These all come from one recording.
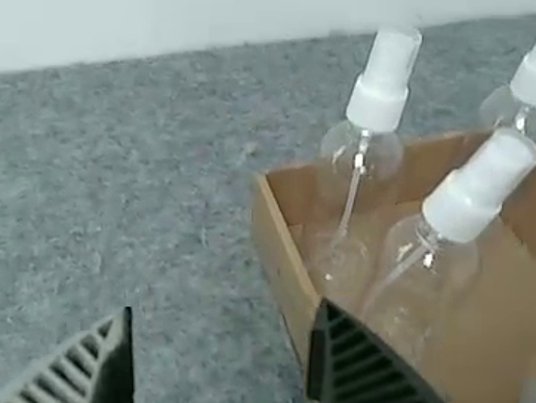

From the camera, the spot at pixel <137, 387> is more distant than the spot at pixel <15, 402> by 20.4 centimeters.
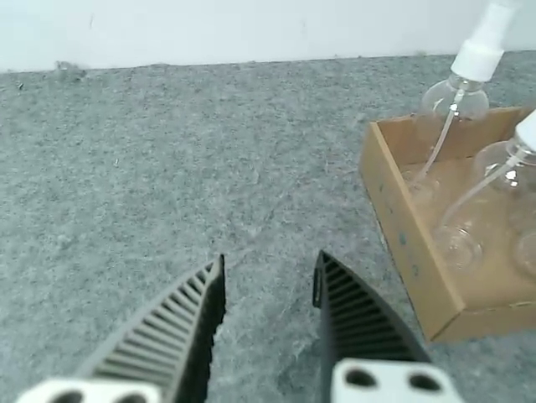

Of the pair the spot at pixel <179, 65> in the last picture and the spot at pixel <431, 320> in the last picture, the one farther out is the spot at pixel <179, 65> in the last picture.
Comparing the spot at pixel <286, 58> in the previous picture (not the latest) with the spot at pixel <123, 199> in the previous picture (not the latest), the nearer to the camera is the spot at pixel <123, 199> in the previous picture (not the latest).
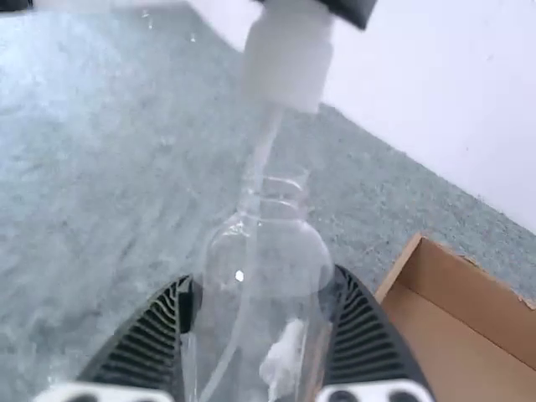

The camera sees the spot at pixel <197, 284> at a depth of 11.9 centimeters.
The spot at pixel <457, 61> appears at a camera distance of 42.1 centimeters.
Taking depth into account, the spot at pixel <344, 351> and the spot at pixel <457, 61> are 42.5 centimeters apart.
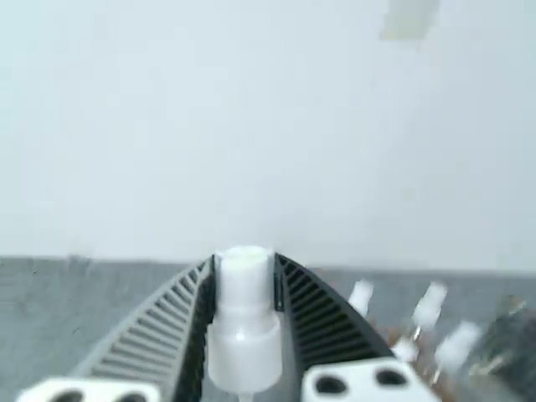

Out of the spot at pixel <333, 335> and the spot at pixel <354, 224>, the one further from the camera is the spot at pixel <354, 224>.
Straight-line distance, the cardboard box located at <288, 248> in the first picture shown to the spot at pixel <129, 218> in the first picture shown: 9.9 centimeters.
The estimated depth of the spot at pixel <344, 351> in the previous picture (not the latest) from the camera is 8.9 centimeters.
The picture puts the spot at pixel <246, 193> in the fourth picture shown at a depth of 50.5 centimeters.
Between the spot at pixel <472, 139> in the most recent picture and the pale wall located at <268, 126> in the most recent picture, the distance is 25.4 centimeters.
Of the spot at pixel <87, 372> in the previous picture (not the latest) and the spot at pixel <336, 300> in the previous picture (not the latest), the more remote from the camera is the spot at pixel <336, 300> in the previous picture (not the latest).
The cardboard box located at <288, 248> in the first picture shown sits 29.8 centimeters from the camera.
